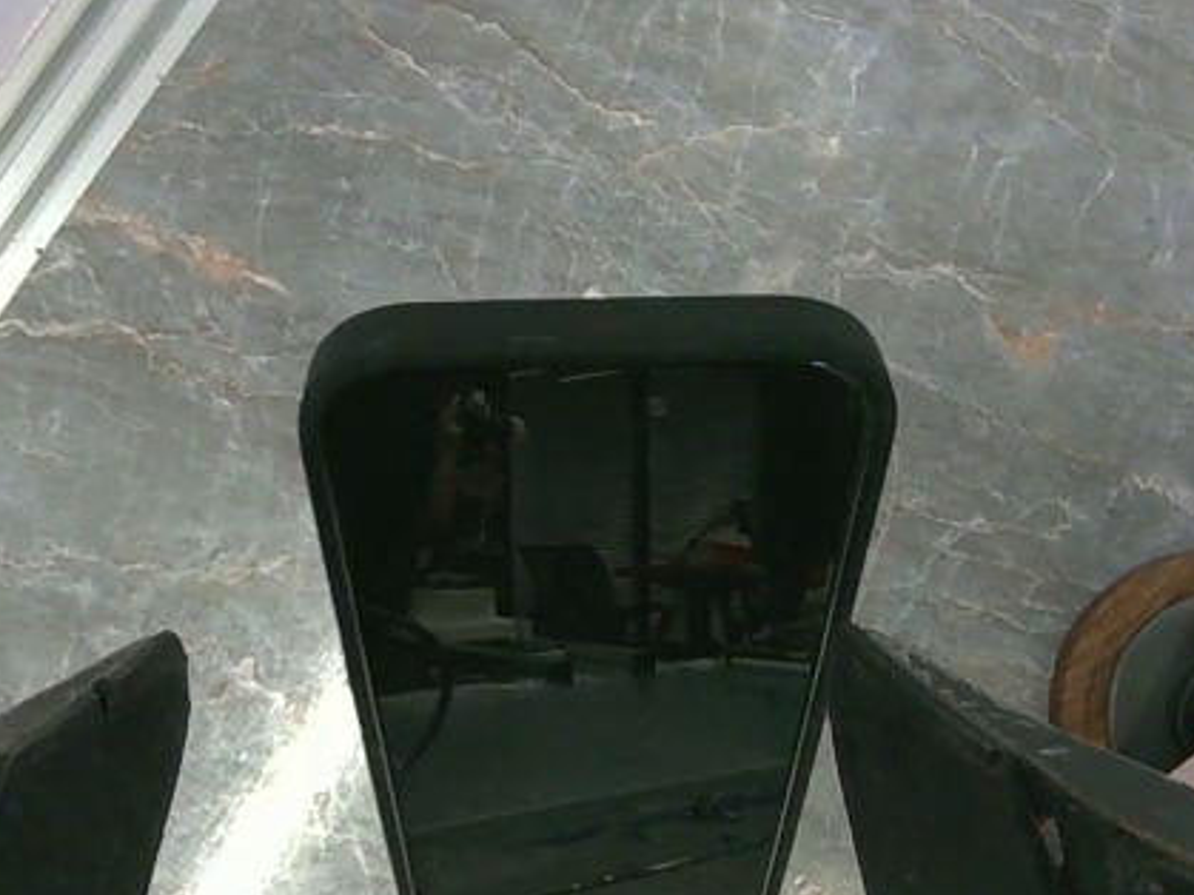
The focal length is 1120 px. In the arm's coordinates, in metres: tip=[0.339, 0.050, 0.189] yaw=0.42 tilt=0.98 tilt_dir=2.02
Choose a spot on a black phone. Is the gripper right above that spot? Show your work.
Black phone: pixel (594, 505)
Going straight down, the gripper lands at: (510, 660)
Offset right in the picture ≈ 0.012 m
Offset up in the picture ≈ 0.021 m
Picture right, in the arm's axes = (cos(yaw), sin(yaw)) = (cos(0.42), sin(0.42)) = (0.913, 0.408)
Picture up, in the arm's axes = (-sin(yaw), cos(yaw)) = (-0.408, 0.913)
Move = offset right × picture right + offset up × picture up = 0.012 × (0.913, 0.408) + 0.021 × (-0.408, 0.913) = (0.002, 0.024) m
Goal = tip + move = (0.339, 0.050) + (0.002, 0.024) = (0.341, 0.074) m
Length of the move = √(0.002² + 0.024²) = 0.024 m
Lined up (within 0.02 m)? 0.024 ≥ 0.02, so no
